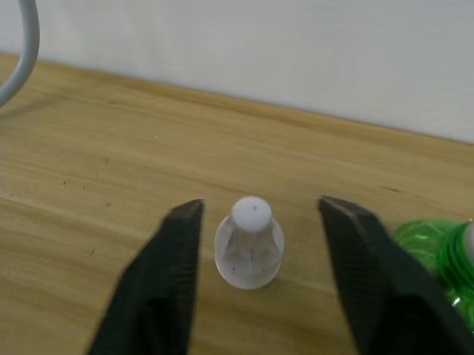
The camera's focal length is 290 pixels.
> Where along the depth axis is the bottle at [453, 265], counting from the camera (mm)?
87 mm
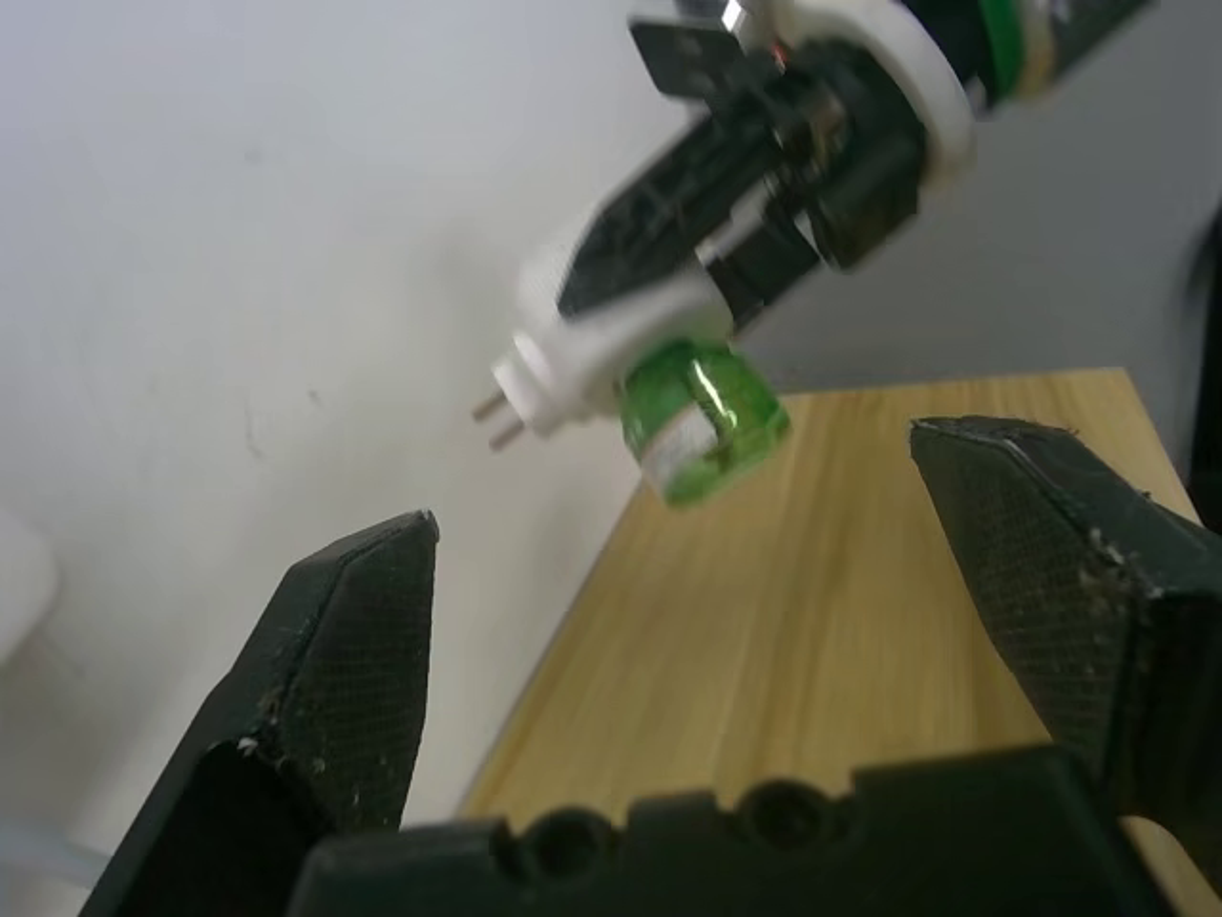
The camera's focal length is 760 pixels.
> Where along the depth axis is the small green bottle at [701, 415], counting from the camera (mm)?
195 mm
